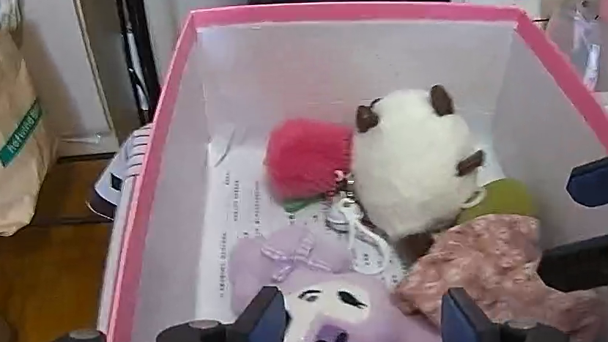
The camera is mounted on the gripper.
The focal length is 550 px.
To tow the floral cloth scrunchie toward the nearer side edge of the picture, do you pull it left?
Answer: No
Which side of the frame, left or right, holds the floral cloth scrunchie?
Answer: Right
Going from the top of the image toward the bottom, which do you get to later: the red fuzzy ball or the floral cloth scrunchie?
Answer: The floral cloth scrunchie
If the items were numbered upward starting from the bottom of the picture, which of the red fuzzy ball or the floral cloth scrunchie gets the smaller number?
Answer: The floral cloth scrunchie
